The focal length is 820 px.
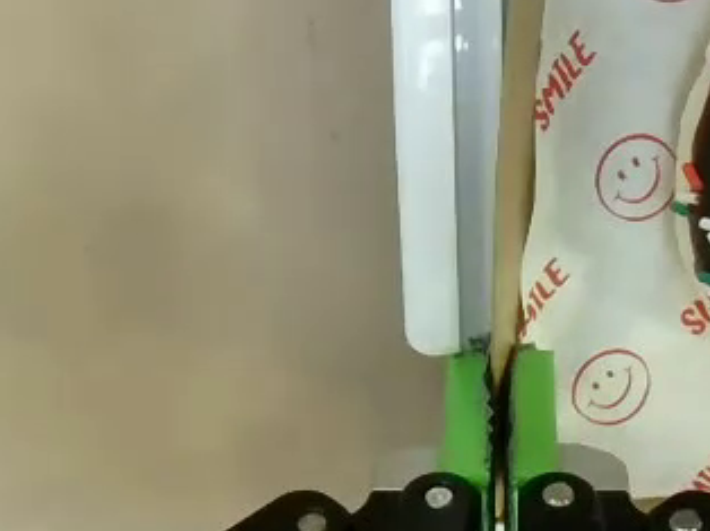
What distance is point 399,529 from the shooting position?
0.105 m

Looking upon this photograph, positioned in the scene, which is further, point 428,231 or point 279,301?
point 279,301

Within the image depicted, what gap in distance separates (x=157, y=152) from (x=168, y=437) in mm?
77

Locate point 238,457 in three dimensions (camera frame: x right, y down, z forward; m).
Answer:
(-0.032, 0.051, 0.213)

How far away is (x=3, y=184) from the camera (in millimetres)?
195

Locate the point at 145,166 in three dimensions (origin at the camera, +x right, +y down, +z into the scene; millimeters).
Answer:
(-49, -22, 187)

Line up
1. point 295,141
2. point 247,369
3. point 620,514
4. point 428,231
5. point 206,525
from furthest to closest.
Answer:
point 206,525 → point 247,369 → point 295,141 → point 428,231 → point 620,514

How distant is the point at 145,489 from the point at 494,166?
0.139m

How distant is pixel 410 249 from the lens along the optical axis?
0.515ft

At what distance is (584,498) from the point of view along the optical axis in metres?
0.105

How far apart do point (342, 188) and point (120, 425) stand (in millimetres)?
93

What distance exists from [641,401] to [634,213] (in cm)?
4.6

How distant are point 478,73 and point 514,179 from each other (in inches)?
0.89

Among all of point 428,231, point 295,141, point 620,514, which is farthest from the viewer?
point 295,141

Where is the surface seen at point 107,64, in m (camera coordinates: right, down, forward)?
(-0.058, -0.045, 0.179)

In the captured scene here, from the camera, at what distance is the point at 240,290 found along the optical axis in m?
0.194

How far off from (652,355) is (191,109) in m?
0.118

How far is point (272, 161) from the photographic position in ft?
0.595

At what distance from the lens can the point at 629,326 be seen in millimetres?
176

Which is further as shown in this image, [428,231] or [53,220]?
[53,220]

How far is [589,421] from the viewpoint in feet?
0.609

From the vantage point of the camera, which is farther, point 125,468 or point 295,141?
point 125,468

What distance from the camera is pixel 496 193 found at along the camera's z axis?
0.492 ft
